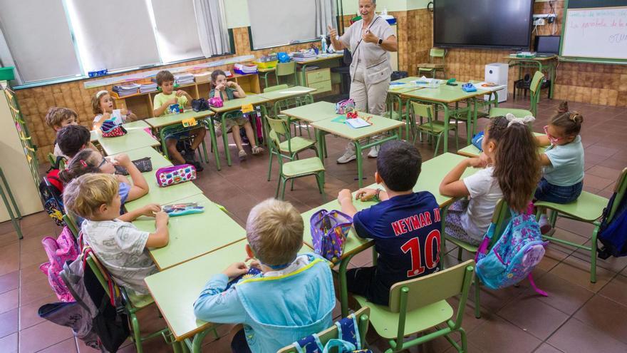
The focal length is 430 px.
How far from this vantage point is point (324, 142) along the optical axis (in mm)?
4934

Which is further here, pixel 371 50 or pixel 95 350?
pixel 371 50

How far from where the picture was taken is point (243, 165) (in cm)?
526

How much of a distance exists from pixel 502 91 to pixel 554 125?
4731 mm

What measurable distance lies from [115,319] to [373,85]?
11.6 feet

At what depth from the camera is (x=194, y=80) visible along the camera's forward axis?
261 inches

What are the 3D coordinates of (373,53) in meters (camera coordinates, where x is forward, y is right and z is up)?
(4.62, 0.65, 1.32)

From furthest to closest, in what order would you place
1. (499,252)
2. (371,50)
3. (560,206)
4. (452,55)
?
(452,55)
(371,50)
(560,206)
(499,252)

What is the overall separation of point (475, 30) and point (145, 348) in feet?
23.7

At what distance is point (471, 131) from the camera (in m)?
5.12

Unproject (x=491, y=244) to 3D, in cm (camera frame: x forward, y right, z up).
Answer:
(231, 96, -36)

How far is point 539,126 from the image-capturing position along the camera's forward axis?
554 centimetres

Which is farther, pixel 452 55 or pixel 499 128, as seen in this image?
pixel 452 55

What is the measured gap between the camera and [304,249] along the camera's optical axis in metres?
2.01

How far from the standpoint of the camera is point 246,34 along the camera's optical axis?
7.50 m

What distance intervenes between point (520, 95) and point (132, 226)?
277 inches

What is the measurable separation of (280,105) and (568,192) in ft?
13.4

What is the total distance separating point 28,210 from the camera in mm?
4391

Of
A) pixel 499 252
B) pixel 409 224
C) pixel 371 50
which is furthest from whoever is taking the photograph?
pixel 371 50

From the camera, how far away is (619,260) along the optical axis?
9.41 ft

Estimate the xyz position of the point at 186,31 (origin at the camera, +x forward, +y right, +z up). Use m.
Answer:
(6.98, -2.06, 2.36)

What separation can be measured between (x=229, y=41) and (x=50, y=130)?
3080 millimetres
